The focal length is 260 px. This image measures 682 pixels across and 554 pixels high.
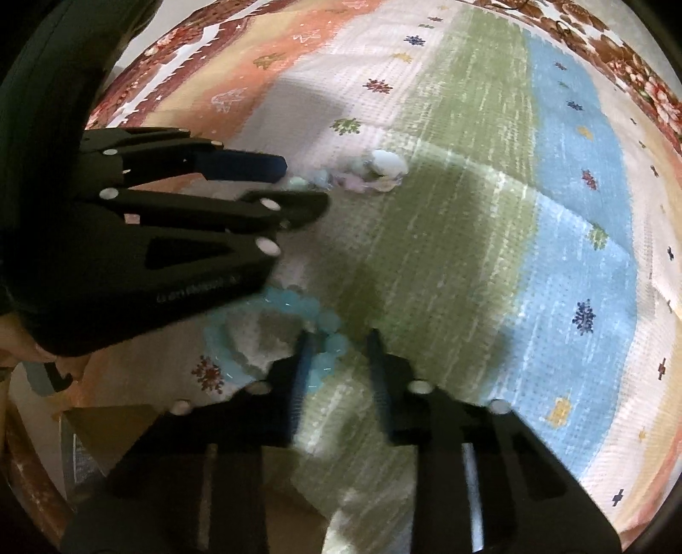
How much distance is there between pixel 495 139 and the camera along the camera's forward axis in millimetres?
144

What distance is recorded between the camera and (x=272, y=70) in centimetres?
19.2

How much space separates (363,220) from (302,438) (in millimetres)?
119

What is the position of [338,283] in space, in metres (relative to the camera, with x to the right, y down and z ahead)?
(-0.001, 0.004, 0.132)

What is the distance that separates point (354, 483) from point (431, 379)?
0.068 metres

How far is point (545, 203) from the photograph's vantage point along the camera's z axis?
0.418 ft

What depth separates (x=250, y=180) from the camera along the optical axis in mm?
140

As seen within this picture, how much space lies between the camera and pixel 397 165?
14.3 centimetres

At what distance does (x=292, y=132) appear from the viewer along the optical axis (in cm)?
16.3

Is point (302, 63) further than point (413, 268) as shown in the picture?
Yes

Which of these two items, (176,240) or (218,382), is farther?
(218,382)

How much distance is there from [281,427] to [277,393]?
15 mm

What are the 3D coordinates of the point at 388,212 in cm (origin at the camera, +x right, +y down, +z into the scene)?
(2.6, -3.5, 13.8)

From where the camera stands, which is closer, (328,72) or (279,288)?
(279,288)

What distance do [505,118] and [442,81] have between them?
0.206ft

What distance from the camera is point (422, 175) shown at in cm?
14.2

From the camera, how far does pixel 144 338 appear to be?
0.134 meters
